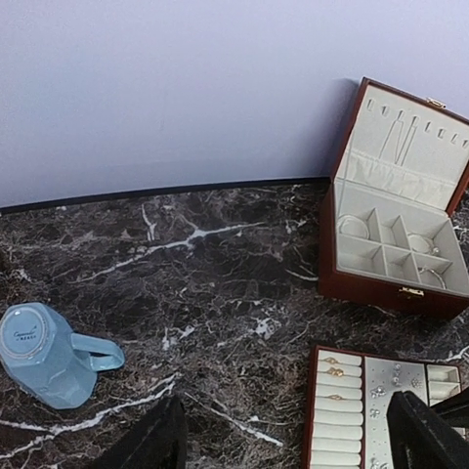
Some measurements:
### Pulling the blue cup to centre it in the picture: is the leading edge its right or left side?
right

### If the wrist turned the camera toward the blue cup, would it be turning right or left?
left

